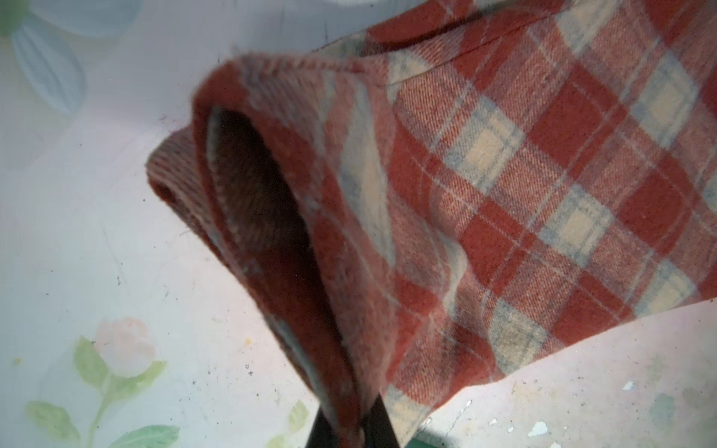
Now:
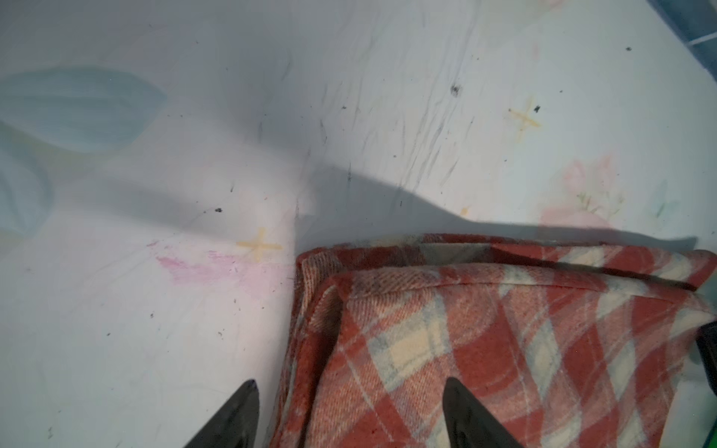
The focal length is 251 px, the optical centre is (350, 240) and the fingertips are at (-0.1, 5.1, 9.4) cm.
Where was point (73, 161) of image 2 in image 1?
[95, 45]
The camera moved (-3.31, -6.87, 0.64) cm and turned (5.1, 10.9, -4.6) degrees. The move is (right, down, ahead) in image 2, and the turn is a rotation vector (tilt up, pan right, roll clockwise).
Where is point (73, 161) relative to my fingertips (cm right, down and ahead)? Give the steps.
Same point in image 1: (95, 45)
Lens distortion: small
With the camera's turn undone = (95, 45) rotated by (-5.1, -10.9, 4.6) degrees = (22, 13)
Parallax in y = 13 − 161 = -148 px
Pixels from centre = 13 − 240 = -227 px
Depth = (focal length × move down − pixels from centre × move ahead) / parallax = (251 × (-6.87) − (-227) × 0.64) / (-148) = (-1724.37 − (-145.28)) / (-148) = -1579.09 / (-148) = 10.7 cm
Right of the camera ≈ -11.8 cm
Down from the camera ≈ -3.2 cm
From the fingertips = (right, down, depth) − fingertips = (-11.8, -3.2, 10.7) − (-0.1, 5.1, 9.4) = (-11.7, -8.3, 1.3) cm
Would closing now pinch that exact spot? no
